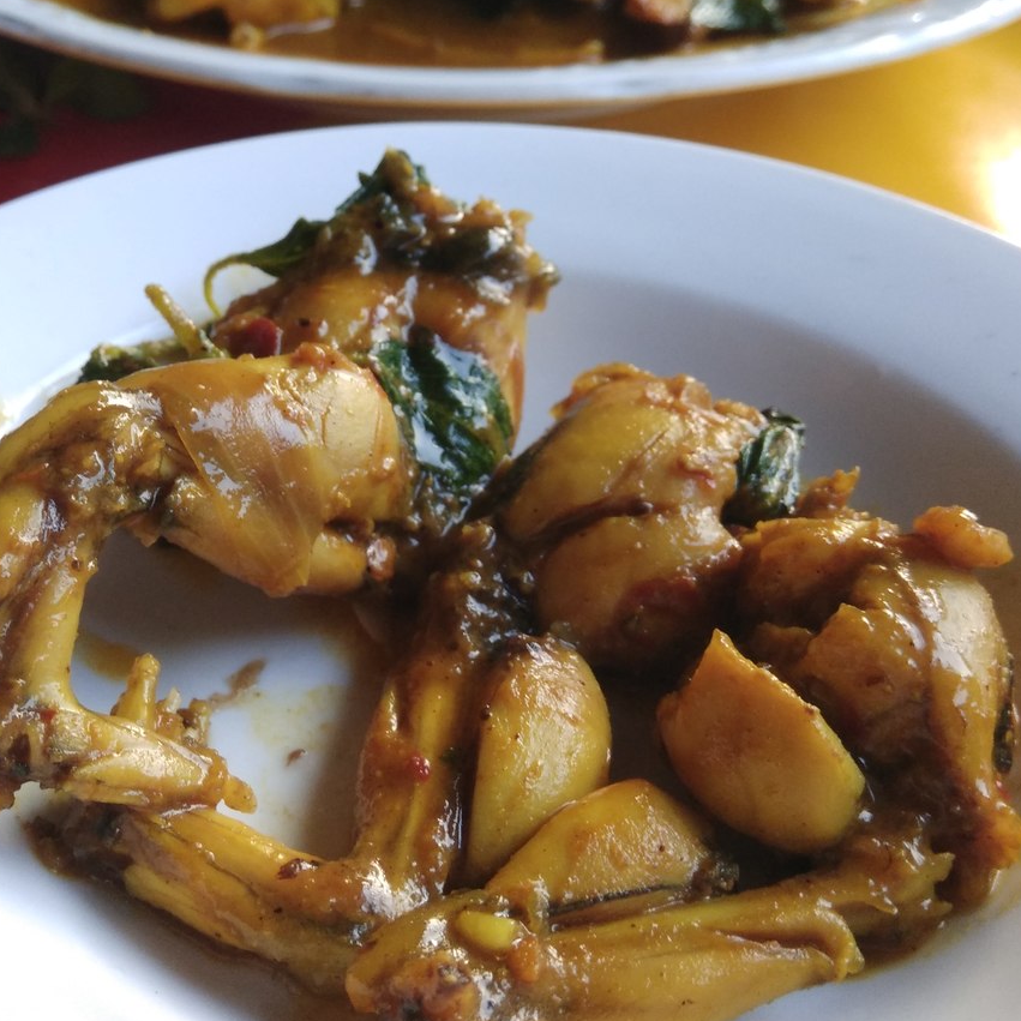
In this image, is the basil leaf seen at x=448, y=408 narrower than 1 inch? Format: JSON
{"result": true}
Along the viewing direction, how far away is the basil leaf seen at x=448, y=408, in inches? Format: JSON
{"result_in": 8.6}
